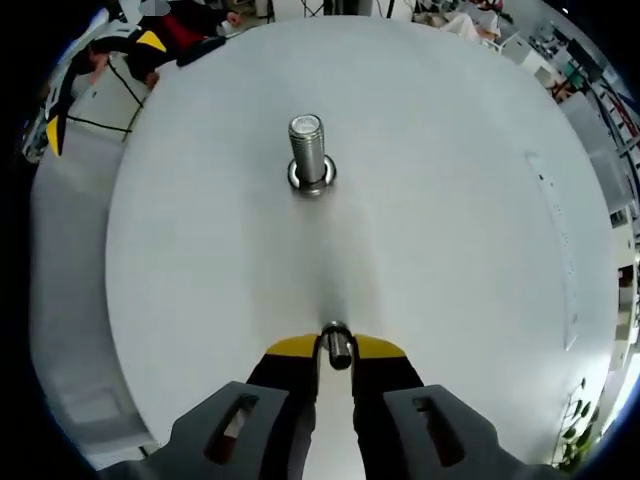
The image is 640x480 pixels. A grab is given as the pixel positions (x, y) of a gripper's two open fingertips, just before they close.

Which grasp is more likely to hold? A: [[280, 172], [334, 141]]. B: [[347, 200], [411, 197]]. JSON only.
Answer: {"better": "A", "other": "misses"}

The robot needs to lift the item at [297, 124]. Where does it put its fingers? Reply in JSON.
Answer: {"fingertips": [[278, 161], [341, 152]]}

